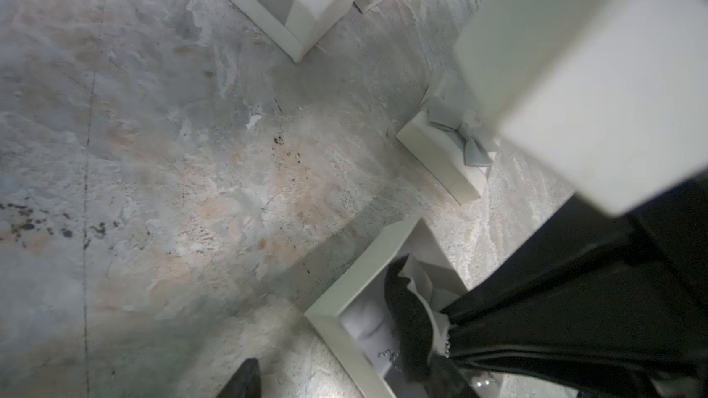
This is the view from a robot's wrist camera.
Query: how far left right up down to get on the box located at (x=295, y=15)
I need it in centimeters.
Result: Left 2.8 cm / up 10.6 cm.
Query: How far is it, along the gripper's heading, from the fingertips to the box located at (x=295, y=15)? I need it in centimeters.
Result: About 12.7 cm.
